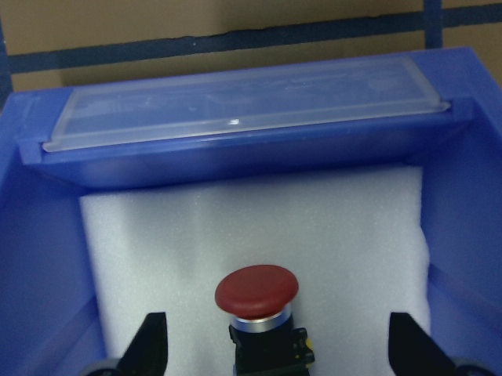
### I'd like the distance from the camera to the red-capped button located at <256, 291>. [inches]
About 6.2 in from the camera.

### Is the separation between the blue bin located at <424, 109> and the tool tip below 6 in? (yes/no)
yes

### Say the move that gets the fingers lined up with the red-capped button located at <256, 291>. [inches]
It needs 0.4 in to the left and 0.5 in up.

